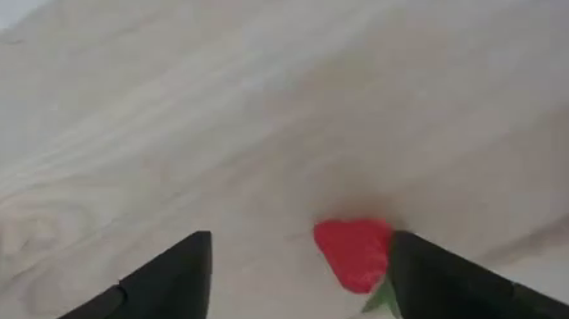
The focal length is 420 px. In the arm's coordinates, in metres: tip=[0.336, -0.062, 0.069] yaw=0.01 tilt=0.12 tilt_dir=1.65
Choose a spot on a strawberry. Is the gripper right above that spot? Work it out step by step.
Strawberry: pixel (353, 251)
Spot straight below the gripper: (290, 183)
Offset right in the picture ≈ 0.027 m
Offset up in the picture ≈ -0.026 m
Picture right, in the arm's axes = (cos(yaw), sin(yaw)) = (cos(0.01), sin(0.01)) = (1.000, 0.010)
Picture up, in the arm's axes = (-sin(yaw), cos(yaw)) = (-0.010, 1.000)
Move = offset right × picture right + offset up × picture up = 0.027 × (1.000, 0.010) + (-0.026) × (-0.010, 1.000) = (0.027, -0.026) m
Target = tip + move = (0.336, -0.062) + (0.027, -0.026) = (0.363, -0.088) m
Distance to move = √(0.027² + (-0.026)²) = 0.037 m
Lined up (within 0.02 m)? 0.037 ≥ 0.02, so no
